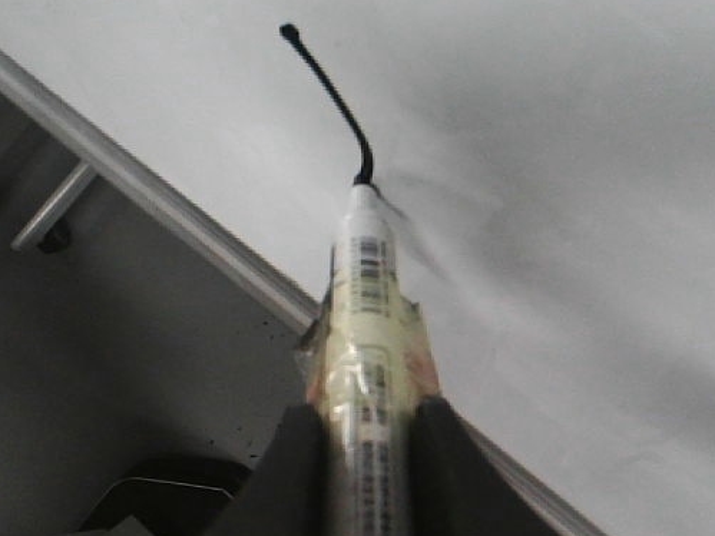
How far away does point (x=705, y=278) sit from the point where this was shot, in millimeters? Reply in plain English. From the lens, point (x=705, y=278) is about 128 mm away.
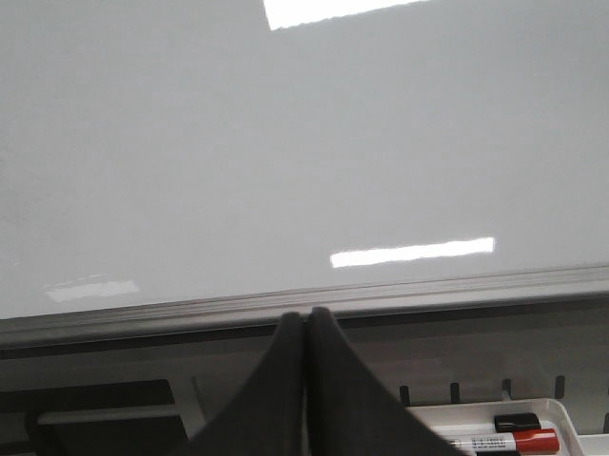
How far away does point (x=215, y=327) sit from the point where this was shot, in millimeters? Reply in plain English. From the lens, point (x=215, y=327) is about 314 mm away.
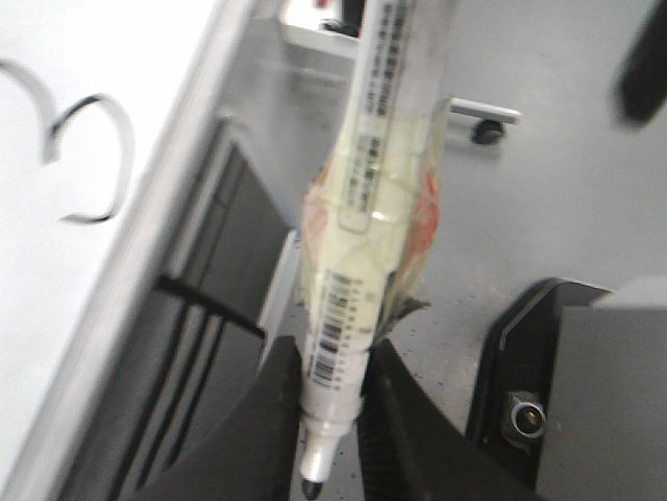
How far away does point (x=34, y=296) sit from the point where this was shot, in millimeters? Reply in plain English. From the lens, point (x=34, y=296) is about 224 mm away.
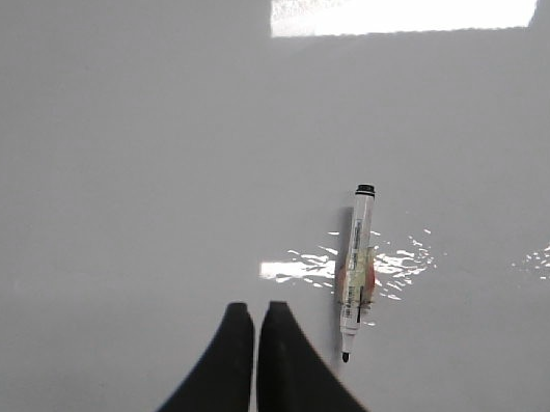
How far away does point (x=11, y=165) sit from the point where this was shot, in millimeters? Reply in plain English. From the lens, point (x=11, y=165) is about 411 mm away.
